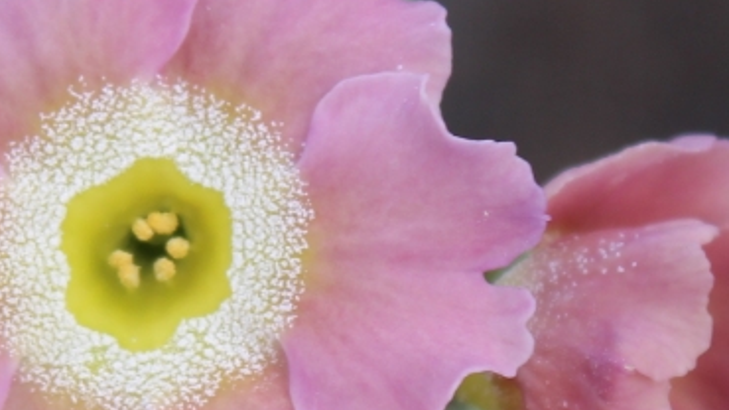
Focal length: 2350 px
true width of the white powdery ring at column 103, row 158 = 1 centimeter.
